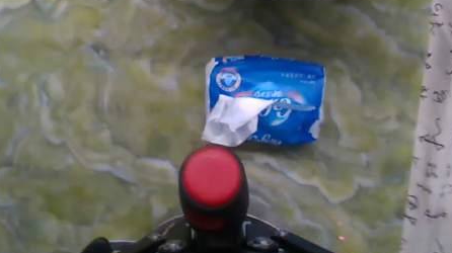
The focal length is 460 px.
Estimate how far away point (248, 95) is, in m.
0.554
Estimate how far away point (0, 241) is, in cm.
63.6
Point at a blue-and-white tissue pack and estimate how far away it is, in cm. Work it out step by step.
Pixel: (265, 90)
Endpoints: (205, 99), (323, 104)
Size in the image = sqrt((323 - 205)**2 + (104 - 99)**2) = 118 px
Actual size ~ 14.2 cm
Distance from the camera = focal length * actual size / size in the image = 460 * 14.2 / 118 = 55.4 cm
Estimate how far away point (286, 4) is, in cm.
58.2
